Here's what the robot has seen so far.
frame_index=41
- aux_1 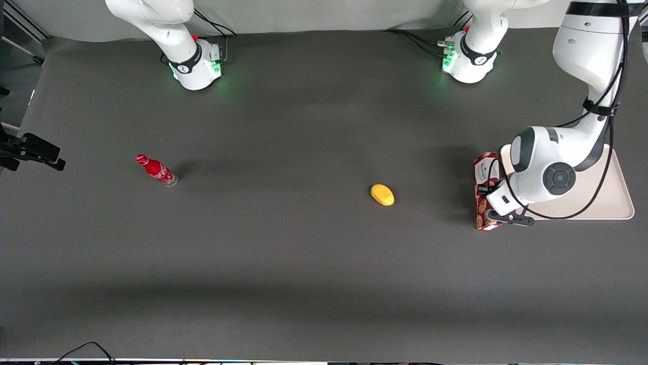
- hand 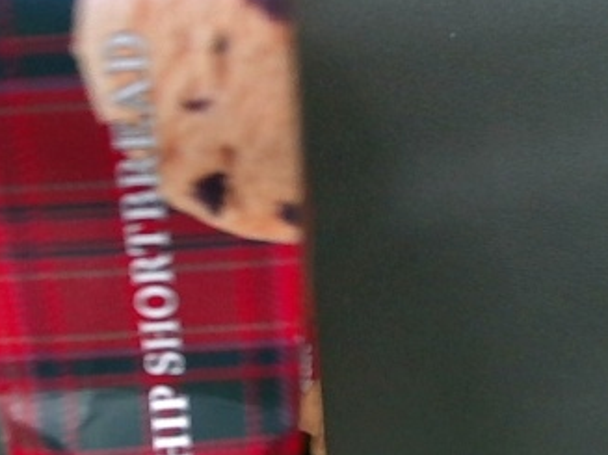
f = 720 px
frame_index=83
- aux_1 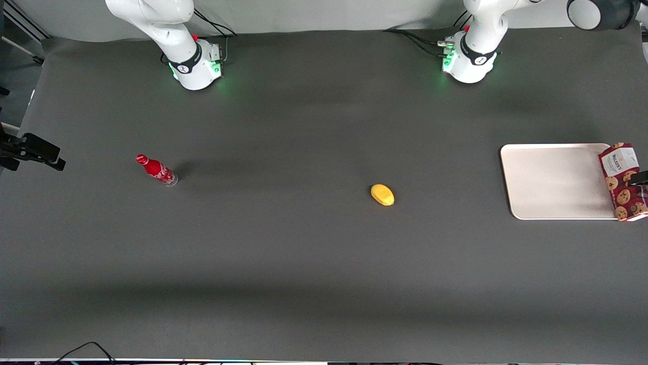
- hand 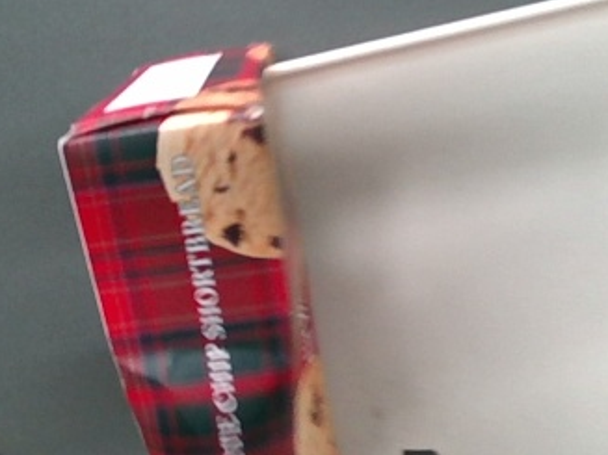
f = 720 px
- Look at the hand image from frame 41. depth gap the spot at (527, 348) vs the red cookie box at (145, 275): 0.09 metres.
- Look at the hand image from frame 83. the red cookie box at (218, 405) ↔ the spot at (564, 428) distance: 0.13 metres.
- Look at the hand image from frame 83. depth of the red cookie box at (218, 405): 0.14 metres.
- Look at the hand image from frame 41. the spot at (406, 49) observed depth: 0.14 metres.
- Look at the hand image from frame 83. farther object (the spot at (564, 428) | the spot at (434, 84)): The spot at (564, 428).
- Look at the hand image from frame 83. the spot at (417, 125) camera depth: 0.20 metres.
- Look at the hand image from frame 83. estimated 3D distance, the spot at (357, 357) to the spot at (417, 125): 0.07 metres.
